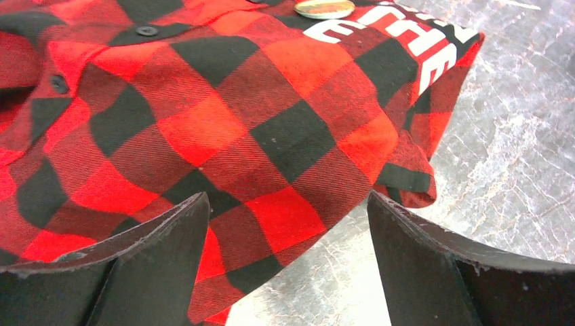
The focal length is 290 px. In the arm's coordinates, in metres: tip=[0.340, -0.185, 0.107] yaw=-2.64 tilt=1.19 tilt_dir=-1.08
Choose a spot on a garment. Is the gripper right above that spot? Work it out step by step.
Garment: pixel (254, 104)
Going straight down, the gripper lands at: (287, 209)
Gap right in the image ≈ -0.019 m
Gap up in the image ≈ 0.056 m
Image right, in the arm's axes = (cos(yaw), sin(yaw)) = (cos(-2.64), sin(-2.64)) = (-0.877, -0.481)
Image up, in the arm's axes = (-sin(yaw), cos(yaw)) = (0.481, -0.877)
Move = gap right × image right + gap up × image up = -0.019 × (-0.877, -0.481) + 0.056 × (0.481, -0.877) = (0.044, -0.040) m
Target = tip + move = (0.340, -0.185) + (0.044, -0.040) = (0.384, -0.225) m
Distance to move = √(0.044² + (-0.040)²) = 0.059 m
Lined up (within 0.02 m)? 0.059 ≥ 0.02, so no
